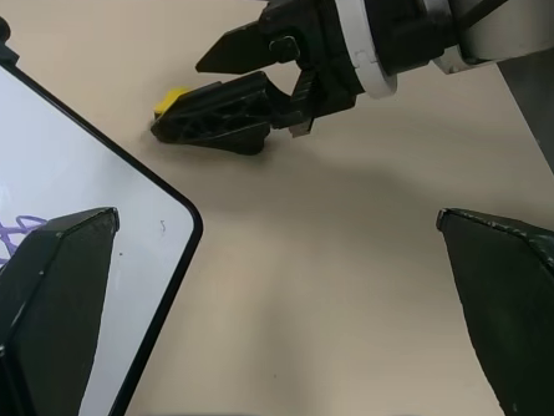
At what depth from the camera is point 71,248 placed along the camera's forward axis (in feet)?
0.245

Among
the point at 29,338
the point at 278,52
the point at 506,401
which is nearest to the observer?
the point at 29,338

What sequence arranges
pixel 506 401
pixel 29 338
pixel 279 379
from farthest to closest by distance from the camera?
pixel 279 379 → pixel 506 401 → pixel 29 338

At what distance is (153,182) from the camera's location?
0.195 m

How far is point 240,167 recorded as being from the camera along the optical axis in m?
0.292

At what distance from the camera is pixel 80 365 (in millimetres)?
78

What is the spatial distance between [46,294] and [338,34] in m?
0.202

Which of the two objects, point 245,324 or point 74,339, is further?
point 245,324

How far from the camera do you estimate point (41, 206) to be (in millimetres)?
154

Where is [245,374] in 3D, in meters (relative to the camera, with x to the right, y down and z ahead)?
(-0.012, 0.064, 0.192)

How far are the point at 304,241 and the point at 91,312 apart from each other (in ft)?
0.567

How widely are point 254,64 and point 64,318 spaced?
0.215 m

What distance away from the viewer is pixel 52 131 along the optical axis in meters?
0.171

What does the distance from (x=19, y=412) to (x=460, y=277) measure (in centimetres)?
7.9

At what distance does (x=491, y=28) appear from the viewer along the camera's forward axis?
0.217m

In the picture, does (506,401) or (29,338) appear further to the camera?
(506,401)

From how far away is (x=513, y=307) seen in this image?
0.263ft

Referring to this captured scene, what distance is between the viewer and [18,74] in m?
0.173

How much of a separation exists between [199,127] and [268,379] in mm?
138

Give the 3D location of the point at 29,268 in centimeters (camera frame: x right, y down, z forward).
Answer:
(-3.5, 0.9, 6.6)

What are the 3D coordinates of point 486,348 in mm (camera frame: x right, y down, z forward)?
(36, 24, 89)

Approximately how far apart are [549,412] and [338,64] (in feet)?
0.639

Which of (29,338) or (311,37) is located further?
(311,37)
